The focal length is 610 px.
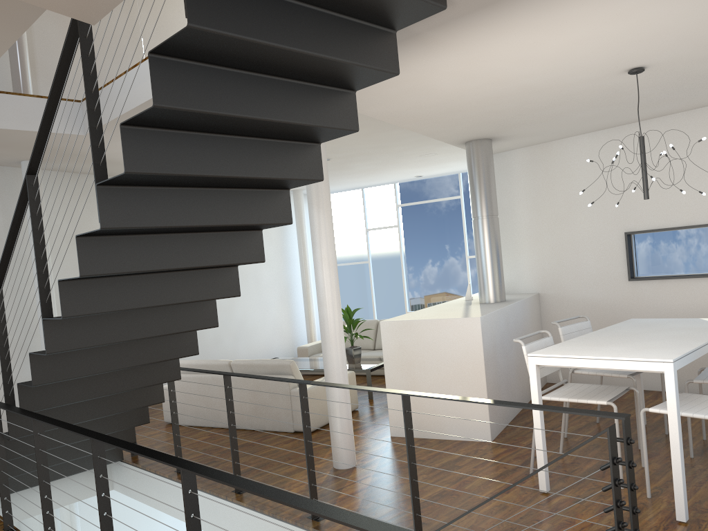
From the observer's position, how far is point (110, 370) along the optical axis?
326 centimetres

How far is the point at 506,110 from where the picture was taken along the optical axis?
13.5 ft

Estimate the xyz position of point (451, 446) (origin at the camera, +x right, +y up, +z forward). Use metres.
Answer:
(0.65, -1.10, 4.08)

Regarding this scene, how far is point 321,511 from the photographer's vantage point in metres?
1.43

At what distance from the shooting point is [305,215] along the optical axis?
9.39m

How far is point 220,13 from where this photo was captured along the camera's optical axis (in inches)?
71.4

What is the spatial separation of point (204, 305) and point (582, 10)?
7.64 ft

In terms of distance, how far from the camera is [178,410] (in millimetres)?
5404

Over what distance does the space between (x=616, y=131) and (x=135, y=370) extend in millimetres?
4155

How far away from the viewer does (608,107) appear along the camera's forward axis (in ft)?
14.1

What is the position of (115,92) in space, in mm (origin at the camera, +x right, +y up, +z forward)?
(-1587, 1261, 4084)

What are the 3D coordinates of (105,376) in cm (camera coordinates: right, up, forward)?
(-141, -54, 348)

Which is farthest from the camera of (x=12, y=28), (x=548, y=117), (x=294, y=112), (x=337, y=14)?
(x=548, y=117)

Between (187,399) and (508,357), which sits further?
(187,399)

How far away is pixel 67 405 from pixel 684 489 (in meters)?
3.25

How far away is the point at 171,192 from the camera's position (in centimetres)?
248

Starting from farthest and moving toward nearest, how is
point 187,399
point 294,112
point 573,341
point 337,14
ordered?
point 187,399
point 573,341
point 294,112
point 337,14

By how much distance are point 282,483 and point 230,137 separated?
220cm

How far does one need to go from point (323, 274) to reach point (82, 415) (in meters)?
1.65

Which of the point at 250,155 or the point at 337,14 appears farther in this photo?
the point at 250,155

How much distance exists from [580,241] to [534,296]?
0.63 meters

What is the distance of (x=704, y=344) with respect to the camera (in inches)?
117
